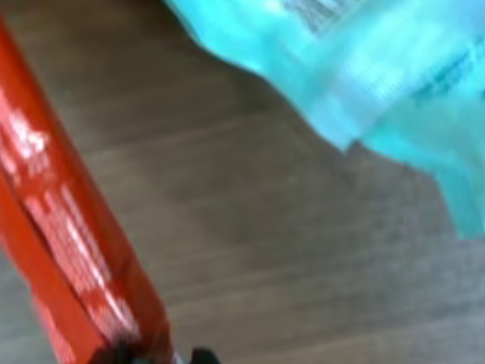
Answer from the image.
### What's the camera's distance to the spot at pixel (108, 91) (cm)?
13.8 cm

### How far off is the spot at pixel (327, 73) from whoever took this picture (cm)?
11.7 cm

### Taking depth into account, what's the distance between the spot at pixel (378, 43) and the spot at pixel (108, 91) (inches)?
2.4 in

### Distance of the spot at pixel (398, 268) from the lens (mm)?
165 mm

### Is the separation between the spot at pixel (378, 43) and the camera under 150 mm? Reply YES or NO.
YES

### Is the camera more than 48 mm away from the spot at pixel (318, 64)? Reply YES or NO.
YES

